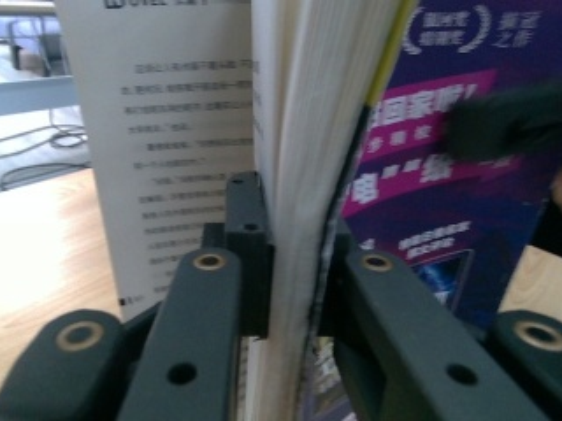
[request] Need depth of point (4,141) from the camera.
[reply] Roughly 179.7 cm
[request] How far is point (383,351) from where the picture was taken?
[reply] Roughly 6.2 cm
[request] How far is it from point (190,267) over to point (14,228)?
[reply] Roughly 38.5 cm
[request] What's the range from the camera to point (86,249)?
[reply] Roughly 35.2 cm
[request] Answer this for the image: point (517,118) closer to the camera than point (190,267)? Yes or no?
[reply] No
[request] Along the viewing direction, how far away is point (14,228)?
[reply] Roughly 36.2 cm
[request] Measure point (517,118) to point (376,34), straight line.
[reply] Roughly 9.9 cm
